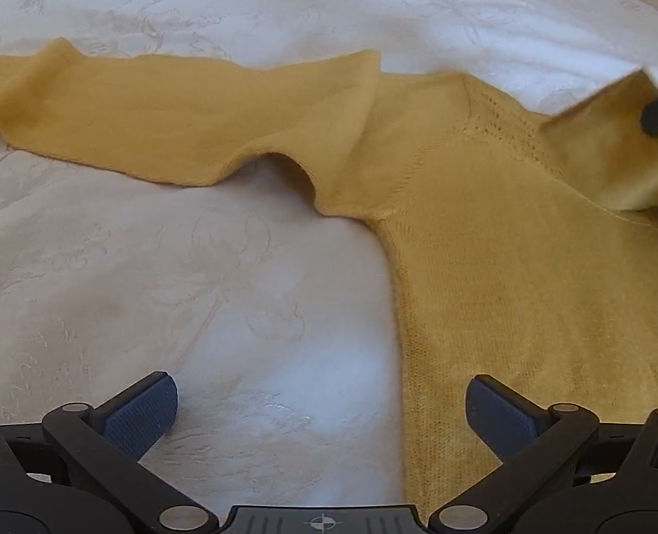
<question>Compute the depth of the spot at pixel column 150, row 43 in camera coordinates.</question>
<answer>About 31 cm</answer>
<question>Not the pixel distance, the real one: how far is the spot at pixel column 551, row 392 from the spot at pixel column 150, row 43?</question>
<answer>About 34 cm</answer>
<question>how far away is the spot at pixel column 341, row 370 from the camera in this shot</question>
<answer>About 16 cm</answer>
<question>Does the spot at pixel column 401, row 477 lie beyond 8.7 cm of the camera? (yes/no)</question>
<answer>Yes</answer>
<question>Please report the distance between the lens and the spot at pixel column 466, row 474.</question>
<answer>About 14 cm</answer>
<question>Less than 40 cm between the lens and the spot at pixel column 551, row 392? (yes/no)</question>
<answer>Yes</answer>
